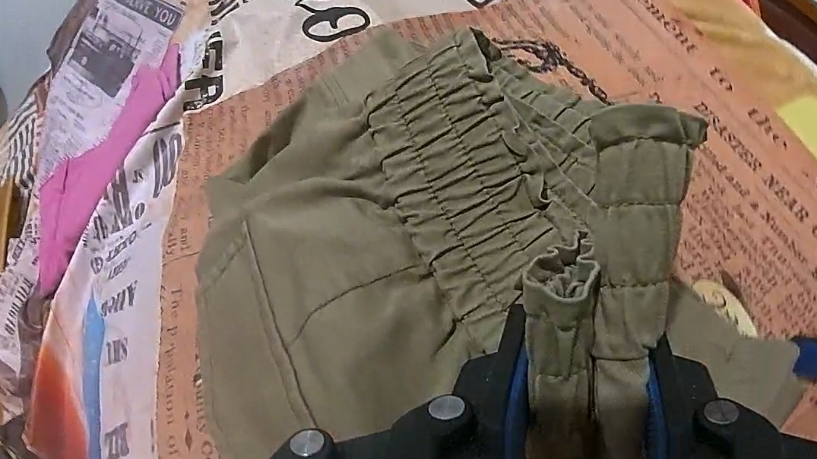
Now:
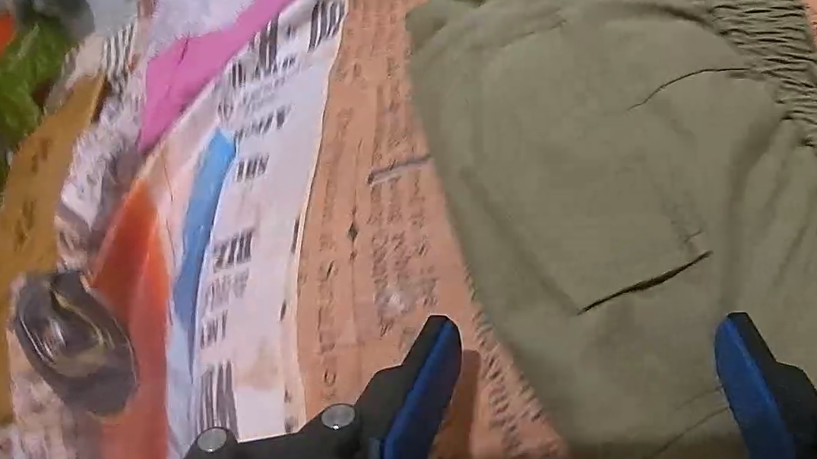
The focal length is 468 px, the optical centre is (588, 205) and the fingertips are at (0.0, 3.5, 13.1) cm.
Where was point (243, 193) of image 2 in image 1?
[114, 376]
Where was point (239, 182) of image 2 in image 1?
[110, 364]
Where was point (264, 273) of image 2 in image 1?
out of view
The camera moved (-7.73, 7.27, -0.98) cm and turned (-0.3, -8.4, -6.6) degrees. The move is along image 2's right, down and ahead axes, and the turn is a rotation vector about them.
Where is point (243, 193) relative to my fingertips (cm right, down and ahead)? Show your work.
Same point in image 1: (114, 376)
Lens distortion: too large to triangulate
Depth by eye ≈ 19.0 cm
Right of the camera ≈ -17.5 cm
Down from the camera ≈ -0.6 cm
From the fingertips = (right, down, depth) − fingertips = (-17.5, -0.6, 19.0) − (0.0, 3.5, 13.1) = (-17.5, -4.1, 5.9) cm
Would the fingertips close on that exact spot? no
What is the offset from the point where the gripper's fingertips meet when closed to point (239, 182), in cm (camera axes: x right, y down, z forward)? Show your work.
Same point in image 1: (110, 364)
Lens distortion: too large to triangulate
Depth by eye ≈ 19.6 cm
Right of the camera ≈ -18.4 cm
Down from the camera ≈ -1.2 cm
From the fingertips = (right, down, depth) − fingertips = (-18.4, -1.2, 19.6) − (0.0, 3.5, 13.1) = (-18.4, -4.7, 6.5) cm
Would the fingertips close on that exact spot? no
